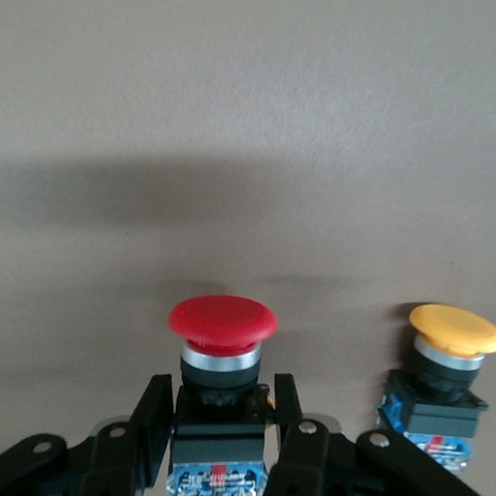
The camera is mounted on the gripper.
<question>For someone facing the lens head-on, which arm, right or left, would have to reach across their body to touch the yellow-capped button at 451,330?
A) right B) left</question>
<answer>A) right</answer>
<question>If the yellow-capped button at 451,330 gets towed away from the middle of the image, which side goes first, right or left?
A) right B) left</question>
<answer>A) right</answer>
